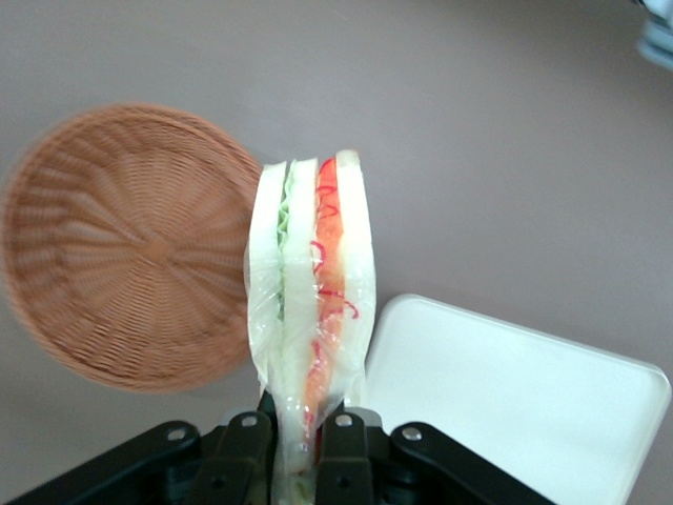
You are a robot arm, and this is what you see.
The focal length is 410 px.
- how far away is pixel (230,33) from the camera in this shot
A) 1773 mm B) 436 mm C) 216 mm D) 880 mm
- B
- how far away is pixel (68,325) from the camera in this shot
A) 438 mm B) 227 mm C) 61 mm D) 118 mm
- A
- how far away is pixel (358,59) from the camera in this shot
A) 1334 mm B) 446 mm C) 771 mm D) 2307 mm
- B
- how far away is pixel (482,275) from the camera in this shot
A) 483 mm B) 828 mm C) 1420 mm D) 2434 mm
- A
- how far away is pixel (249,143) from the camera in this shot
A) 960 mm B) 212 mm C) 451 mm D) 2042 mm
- C
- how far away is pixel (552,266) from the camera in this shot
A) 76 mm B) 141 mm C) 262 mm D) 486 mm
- D
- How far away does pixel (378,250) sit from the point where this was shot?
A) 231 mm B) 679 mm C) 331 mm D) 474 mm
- D
